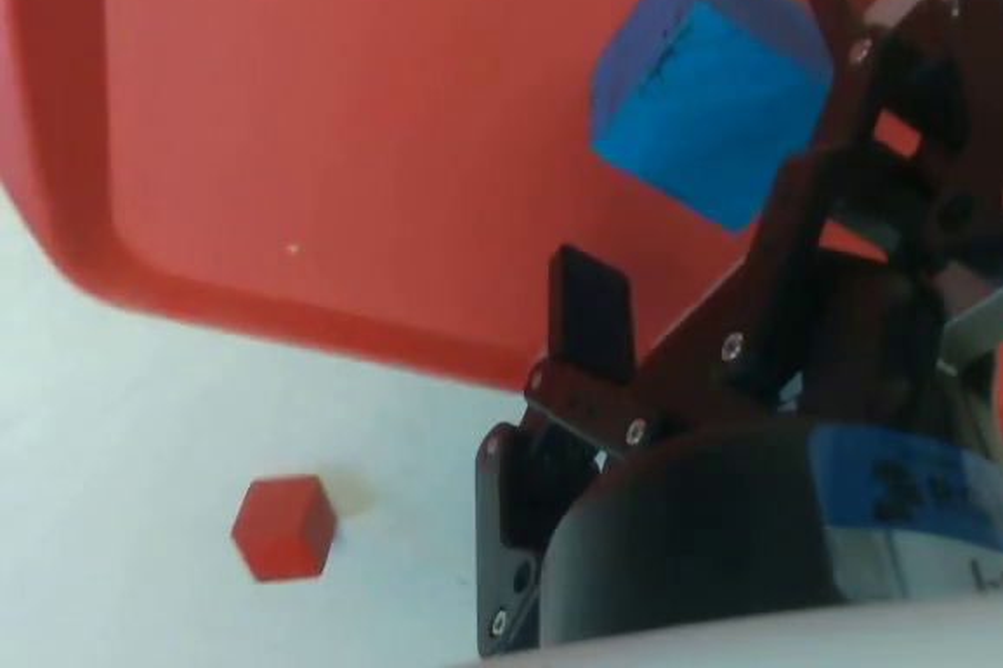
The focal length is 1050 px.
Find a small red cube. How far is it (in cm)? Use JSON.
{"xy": [285, 524], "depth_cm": 41.4}
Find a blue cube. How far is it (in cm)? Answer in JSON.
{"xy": [707, 104], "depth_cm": 24.2}
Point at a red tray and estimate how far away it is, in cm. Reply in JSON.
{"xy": [311, 44], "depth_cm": 31.3}
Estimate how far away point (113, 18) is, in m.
0.311
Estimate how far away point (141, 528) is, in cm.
45.6
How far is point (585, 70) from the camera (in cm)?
31.2
